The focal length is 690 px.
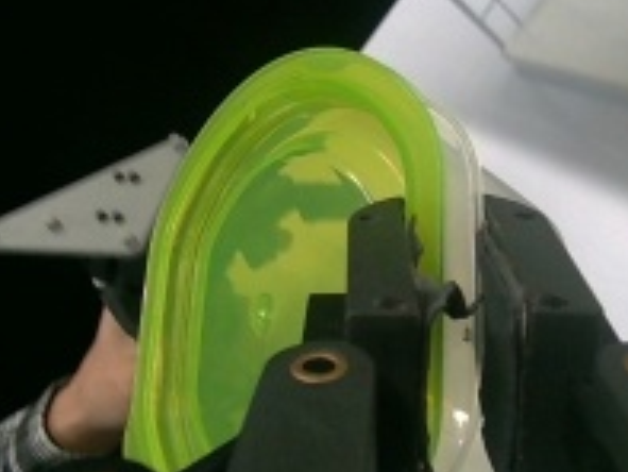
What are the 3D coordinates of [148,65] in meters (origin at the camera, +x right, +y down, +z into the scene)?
(-0.263, -0.274, 1.133)

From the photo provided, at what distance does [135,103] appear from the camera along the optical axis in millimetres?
1152

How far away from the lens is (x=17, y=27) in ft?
3.476

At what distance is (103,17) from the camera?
3.570 feet

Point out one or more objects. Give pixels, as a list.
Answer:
- bowl (256, 298)

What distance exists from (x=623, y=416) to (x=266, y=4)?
45.67 inches

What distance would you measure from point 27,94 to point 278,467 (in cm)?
115.1

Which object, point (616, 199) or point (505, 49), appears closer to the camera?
point (616, 199)

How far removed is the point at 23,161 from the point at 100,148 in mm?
116

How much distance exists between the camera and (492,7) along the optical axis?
433mm

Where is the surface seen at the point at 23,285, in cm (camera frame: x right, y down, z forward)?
(-49.2, 8.4, 123.6)

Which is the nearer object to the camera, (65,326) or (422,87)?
(422,87)

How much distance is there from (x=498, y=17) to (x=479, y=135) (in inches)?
3.60

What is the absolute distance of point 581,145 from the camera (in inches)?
12.64

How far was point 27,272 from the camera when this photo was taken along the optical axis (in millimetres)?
1227

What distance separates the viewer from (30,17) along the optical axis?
1059 millimetres

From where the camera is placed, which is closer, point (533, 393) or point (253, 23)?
point (533, 393)

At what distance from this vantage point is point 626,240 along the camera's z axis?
0.278 m
